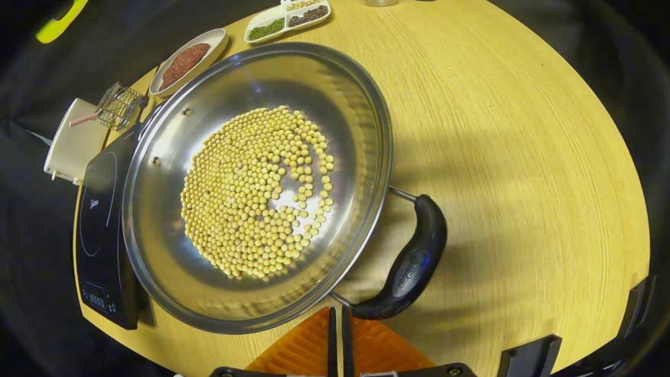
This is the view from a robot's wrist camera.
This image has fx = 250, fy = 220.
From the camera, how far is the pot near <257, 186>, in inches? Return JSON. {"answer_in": 8.6}
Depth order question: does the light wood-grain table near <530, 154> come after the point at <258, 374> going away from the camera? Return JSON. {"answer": true}
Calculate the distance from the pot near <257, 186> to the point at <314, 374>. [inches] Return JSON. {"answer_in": 7.2}
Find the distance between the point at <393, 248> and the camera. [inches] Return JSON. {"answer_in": 7.3}
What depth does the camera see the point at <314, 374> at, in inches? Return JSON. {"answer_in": 2.7}
